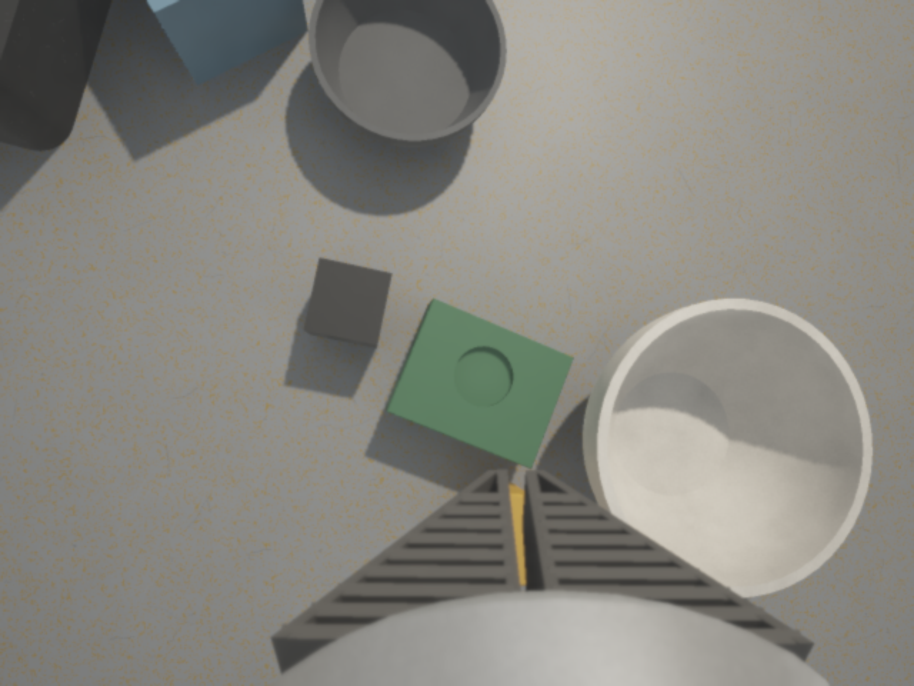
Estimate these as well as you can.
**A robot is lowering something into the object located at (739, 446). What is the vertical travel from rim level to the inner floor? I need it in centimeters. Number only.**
5.4

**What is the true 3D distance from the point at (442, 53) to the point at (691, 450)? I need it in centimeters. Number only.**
22.3

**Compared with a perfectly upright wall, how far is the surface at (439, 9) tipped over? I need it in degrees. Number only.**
26

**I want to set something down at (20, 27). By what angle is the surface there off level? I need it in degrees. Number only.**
90

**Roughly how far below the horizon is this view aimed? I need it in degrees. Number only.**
81

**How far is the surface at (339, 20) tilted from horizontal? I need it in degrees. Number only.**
69

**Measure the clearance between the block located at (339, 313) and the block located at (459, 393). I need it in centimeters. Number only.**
1.4

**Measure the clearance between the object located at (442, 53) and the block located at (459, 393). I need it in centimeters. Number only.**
6.6

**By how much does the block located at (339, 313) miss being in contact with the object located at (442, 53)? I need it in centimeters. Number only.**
5.5

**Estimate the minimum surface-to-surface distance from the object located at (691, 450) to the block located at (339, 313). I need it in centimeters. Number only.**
9.0

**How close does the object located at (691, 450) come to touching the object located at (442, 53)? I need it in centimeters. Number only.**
11.3

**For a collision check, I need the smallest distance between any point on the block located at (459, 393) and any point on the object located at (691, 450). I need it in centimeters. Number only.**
1.3

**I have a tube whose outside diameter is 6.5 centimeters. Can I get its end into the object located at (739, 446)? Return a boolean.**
true

